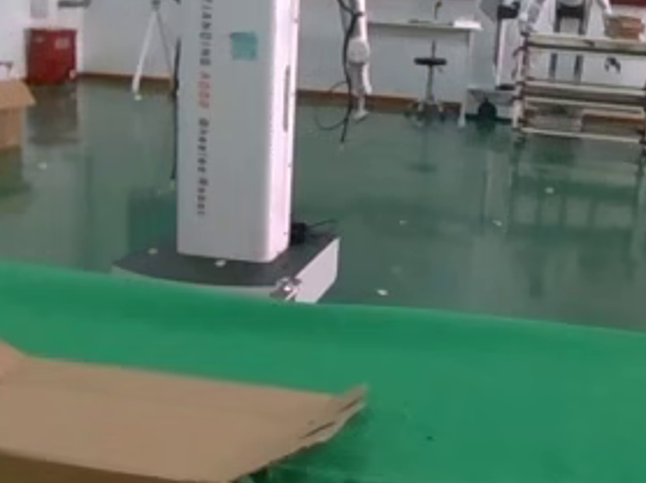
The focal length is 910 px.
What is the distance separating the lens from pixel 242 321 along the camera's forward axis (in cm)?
79.7

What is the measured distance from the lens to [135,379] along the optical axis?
67.6 cm

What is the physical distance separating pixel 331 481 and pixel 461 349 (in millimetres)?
232

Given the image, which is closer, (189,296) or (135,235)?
(189,296)

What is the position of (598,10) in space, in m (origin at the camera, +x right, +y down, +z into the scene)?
(1.925, -1.616, 6.210)

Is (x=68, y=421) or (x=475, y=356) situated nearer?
(x=68, y=421)

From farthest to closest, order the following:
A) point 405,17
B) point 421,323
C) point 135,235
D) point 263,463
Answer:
1. point 405,17
2. point 135,235
3. point 421,323
4. point 263,463

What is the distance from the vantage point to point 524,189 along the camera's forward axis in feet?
15.75

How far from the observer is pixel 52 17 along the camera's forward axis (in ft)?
23.82

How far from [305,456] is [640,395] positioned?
0.27m

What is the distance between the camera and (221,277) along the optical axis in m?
2.52

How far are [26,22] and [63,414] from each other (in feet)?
22.80

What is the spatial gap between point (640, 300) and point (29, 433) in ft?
10.10

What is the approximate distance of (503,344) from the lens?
0.75m

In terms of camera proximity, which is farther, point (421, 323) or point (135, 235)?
point (135, 235)

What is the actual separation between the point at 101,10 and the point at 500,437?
7281 mm

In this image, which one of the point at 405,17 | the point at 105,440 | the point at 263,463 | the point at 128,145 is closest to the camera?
the point at 263,463

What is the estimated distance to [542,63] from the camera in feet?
20.94

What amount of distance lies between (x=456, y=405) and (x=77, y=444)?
269mm

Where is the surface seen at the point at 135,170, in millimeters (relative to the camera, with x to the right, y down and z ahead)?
(-974, -373, 4964)

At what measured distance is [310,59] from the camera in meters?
6.33

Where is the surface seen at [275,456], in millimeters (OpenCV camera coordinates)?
(-24, 114, 489)

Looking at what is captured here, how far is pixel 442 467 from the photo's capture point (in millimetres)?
564
